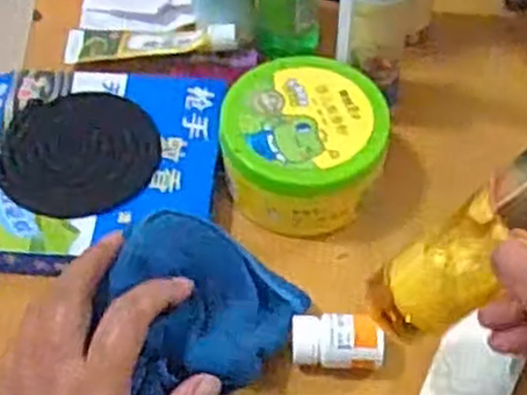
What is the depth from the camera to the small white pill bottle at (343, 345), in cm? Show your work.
Edge pixels: (290, 342), (385, 342)
Physical size across the view ~ 5.1 cm
Size in the image = 385 - 290 = 95 px
Focal length ~ 860 px
Distance = focal length * physical size / size in the image = 860 * 5.1 / 95 = 46.2 cm
